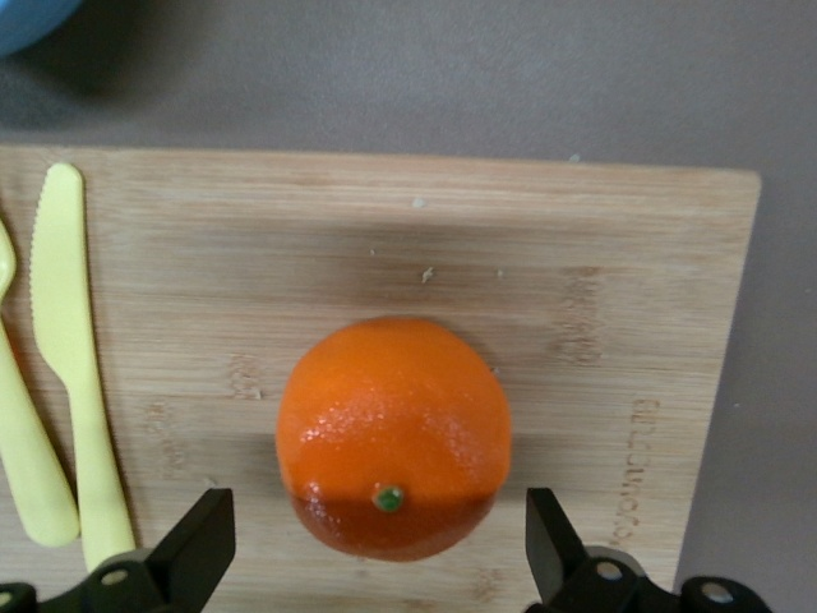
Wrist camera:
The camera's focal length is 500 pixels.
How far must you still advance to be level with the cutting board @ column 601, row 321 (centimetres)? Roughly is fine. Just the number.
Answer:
2
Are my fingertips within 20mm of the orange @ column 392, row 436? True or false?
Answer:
false
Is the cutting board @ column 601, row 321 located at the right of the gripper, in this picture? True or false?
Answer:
true
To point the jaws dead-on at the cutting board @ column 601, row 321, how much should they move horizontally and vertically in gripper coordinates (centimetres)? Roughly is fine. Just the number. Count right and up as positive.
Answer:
(8, 6)
